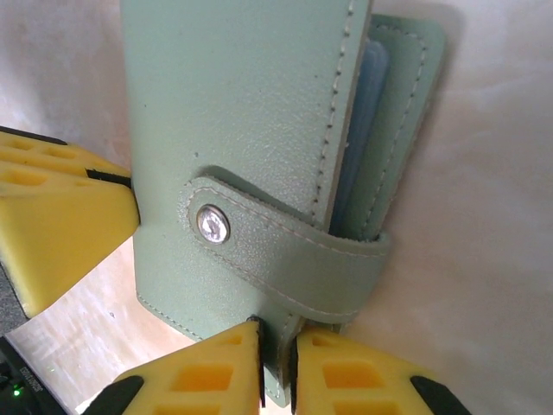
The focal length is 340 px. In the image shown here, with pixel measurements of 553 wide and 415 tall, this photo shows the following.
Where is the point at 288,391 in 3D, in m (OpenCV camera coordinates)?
(0.003, 0.050, 0.094)

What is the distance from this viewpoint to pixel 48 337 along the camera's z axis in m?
0.286

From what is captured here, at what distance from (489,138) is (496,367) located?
48mm

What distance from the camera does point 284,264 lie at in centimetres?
7.2

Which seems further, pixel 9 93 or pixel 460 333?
pixel 9 93

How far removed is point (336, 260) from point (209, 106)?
4.2 centimetres

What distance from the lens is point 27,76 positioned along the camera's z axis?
0.540 ft

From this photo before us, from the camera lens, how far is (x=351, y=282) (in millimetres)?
70

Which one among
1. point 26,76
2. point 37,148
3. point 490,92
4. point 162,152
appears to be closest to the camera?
point 490,92

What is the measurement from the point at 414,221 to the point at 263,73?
0.044m

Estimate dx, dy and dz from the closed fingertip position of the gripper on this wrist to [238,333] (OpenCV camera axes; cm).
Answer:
(-1.0, -0.6, -1.1)

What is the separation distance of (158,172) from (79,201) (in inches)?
0.88

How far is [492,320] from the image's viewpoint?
69mm

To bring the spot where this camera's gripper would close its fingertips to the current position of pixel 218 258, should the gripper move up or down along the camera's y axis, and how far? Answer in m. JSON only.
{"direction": "up", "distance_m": 0.024}

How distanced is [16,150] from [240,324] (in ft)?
0.291

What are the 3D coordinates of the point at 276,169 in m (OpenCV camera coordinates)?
(0.000, -0.008, 0.068)

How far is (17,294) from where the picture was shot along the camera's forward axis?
8.5 centimetres

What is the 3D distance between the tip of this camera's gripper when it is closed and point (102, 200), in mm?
64

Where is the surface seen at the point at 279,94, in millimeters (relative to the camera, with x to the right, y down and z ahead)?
(1, -22, 63)

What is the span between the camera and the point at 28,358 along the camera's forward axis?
14.16 inches

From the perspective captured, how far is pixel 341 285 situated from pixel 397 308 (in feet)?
0.069

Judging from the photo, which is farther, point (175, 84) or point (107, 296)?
point (107, 296)

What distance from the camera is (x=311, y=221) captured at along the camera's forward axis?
68 millimetres

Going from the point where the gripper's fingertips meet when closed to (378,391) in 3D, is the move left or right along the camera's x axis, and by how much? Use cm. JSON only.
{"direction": "right", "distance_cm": 1.7}

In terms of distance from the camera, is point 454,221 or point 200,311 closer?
point 454,221

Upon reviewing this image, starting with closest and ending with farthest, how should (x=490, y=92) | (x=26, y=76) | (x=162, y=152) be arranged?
(x=490, y=92) → (x=162, y=152) → (x=26, y=76)

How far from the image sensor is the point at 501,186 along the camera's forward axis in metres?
0.062
